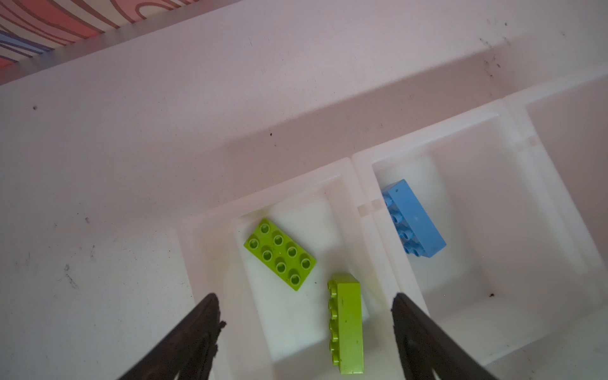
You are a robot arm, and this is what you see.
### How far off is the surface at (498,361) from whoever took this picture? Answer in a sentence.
That's 20.2 cm.

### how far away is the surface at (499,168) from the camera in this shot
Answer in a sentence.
The camera is 16.4 cm from the surface at (499,168).

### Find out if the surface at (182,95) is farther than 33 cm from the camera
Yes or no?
No

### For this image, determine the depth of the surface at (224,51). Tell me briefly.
Looks like 24.1 cm.

